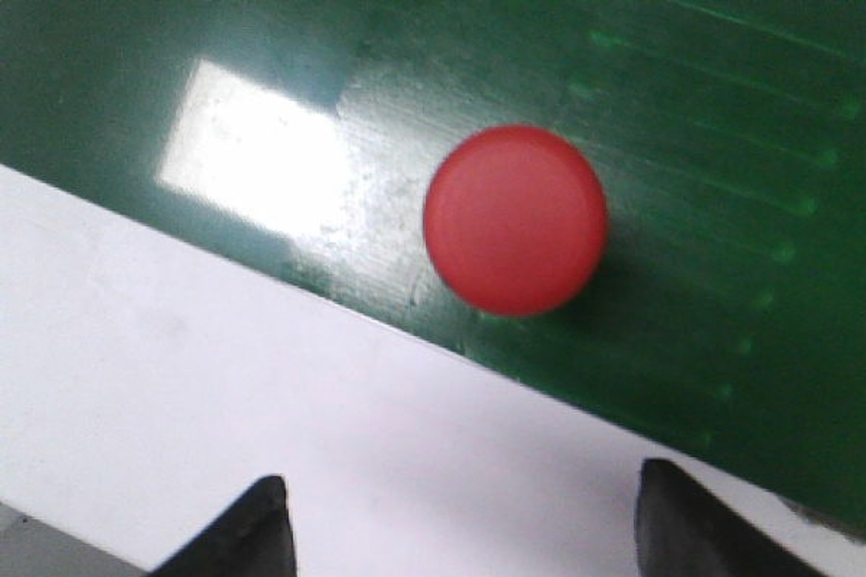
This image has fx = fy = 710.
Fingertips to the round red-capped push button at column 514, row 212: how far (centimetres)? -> 5.2 centimetres
